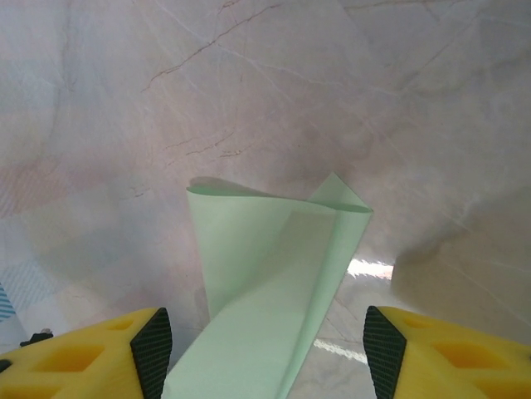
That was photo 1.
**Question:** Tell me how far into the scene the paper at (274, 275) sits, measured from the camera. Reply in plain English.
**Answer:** The paper at (274, 275) sits about 12.4 cm away.

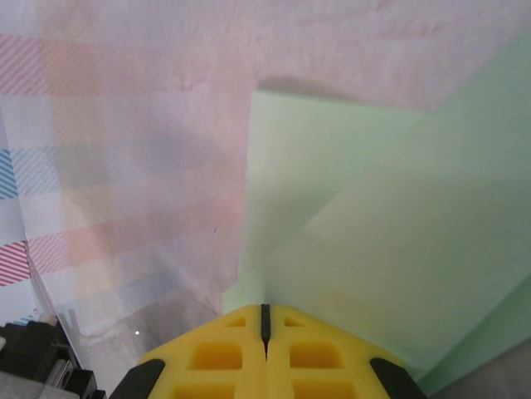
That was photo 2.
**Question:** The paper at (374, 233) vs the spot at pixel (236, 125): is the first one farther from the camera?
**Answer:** no

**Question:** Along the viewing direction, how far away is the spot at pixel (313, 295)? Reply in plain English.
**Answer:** 8.1 cm.

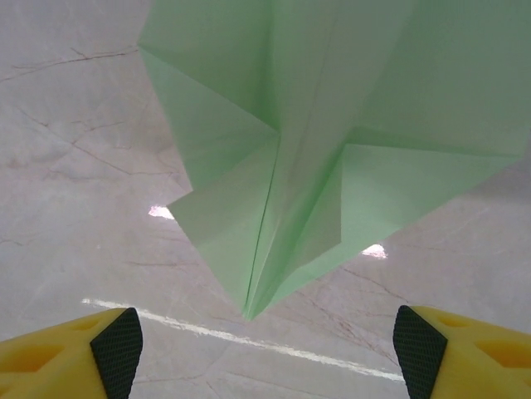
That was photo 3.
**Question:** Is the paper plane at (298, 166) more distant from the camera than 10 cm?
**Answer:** yes

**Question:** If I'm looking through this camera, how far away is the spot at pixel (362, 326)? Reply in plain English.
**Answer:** Its depth is about 15.7 cm.

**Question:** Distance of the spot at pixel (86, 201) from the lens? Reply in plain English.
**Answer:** The camera is 16.2 cm from the spot at pixel (86, 201).

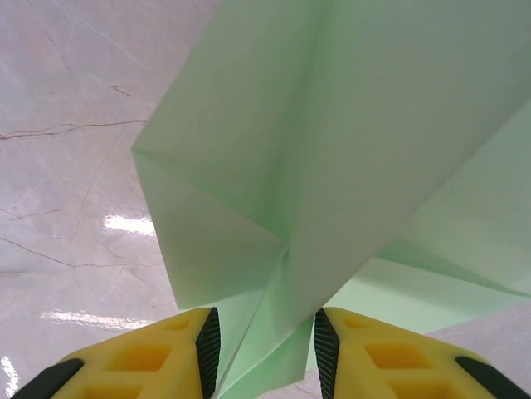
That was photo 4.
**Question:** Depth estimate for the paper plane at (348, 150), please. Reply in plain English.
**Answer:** 10.1 cm, roughly.

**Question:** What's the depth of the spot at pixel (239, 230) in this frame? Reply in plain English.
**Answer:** The spot at pixel (239, 230) sits about 11.6 cm away.

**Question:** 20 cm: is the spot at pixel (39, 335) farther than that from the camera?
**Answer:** no

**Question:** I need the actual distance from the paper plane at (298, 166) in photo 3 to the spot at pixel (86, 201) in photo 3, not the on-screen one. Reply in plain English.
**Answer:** 10.8 cm or so.

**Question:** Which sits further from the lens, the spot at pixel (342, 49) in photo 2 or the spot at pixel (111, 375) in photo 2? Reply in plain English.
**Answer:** My answer is the spot at pixel (111, 375) in photo 2.

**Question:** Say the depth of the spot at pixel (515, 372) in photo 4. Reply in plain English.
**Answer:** Its depth is about 13.2 cm.

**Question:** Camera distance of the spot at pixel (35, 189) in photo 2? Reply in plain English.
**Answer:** The depth is 38.5 cm.

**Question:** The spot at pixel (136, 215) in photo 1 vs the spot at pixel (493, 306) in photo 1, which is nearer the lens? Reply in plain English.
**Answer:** That's the spot at pixel (493, 306) in photo 1.

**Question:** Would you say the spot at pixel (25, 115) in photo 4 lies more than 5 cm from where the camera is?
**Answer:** yes

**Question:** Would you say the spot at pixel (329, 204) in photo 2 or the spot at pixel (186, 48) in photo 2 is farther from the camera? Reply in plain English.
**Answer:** My answer is the spot at pixel (186, 48) in photo 2.

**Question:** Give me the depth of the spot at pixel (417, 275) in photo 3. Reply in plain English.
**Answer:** It's about 14.1 cm away.

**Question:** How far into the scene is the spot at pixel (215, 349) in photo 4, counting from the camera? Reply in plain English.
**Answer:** I'd estimate 9.0 cm.

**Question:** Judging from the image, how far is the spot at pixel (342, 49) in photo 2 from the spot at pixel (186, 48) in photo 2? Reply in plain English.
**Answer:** Roughly 5.8 cm.

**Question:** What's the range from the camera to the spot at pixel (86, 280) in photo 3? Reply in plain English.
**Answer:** Approximately 18.3 cm.

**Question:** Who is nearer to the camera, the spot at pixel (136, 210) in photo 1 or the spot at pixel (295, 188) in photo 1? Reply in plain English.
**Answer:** the spot at pixel (295, 188) in photo 1

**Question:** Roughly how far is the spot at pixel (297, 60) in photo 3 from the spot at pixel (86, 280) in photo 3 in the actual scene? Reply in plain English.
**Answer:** ~16.1 cm

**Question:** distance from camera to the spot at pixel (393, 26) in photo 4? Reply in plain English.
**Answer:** 8.8 cm, roughly.

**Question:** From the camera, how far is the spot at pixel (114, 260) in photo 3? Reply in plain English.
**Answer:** Somewhere near 17.3 cm.

